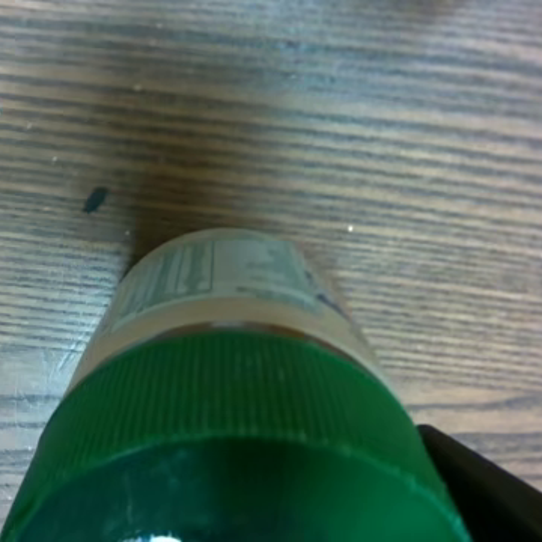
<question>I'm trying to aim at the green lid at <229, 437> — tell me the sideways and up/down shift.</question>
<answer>0.1 inches to the right and 1.1 inches up, then it's aligned.</answer>
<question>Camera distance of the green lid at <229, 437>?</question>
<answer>Around 2.3 inches.</answer>
